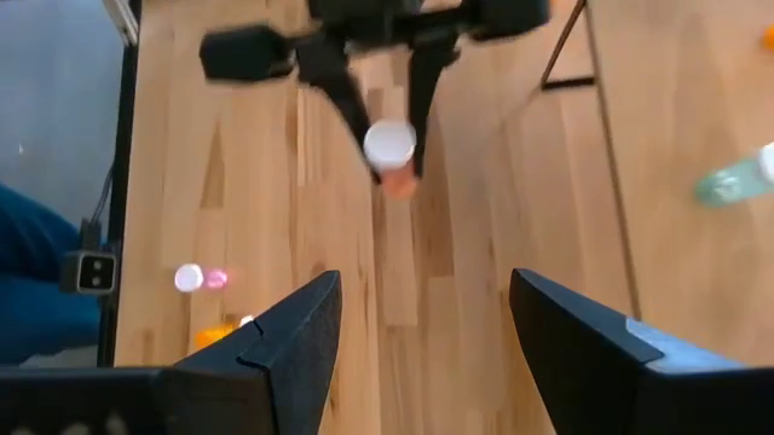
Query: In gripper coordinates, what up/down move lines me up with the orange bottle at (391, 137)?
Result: up: 23 mm
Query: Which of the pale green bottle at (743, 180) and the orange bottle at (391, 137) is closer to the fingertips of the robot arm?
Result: orange bottle
